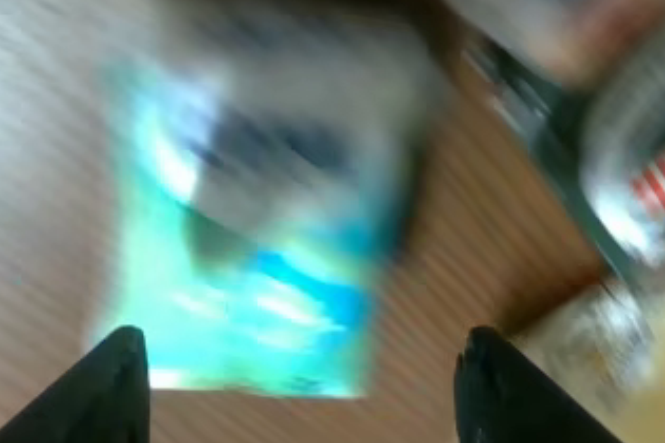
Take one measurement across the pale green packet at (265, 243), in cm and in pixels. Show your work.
Actual size ≈ 6.8 cm
Opposite edges: (256, 391), (280, 6)
Apparent size = √((280 − 256)² + (391 − 6)²) = 386 px
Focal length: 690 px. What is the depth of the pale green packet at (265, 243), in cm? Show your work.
Distance from the camera = focal length × actual size / apparent size = 690 × 6.8 / 386 = 12.2 cm
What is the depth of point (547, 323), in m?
0.165
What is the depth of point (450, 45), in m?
0.126
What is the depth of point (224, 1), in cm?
12.0
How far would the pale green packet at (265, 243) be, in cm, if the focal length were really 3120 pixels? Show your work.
Distance from the camera = focal length × actual size / apparent size = 3120 × 6.8 / 386 = 55.0 cm
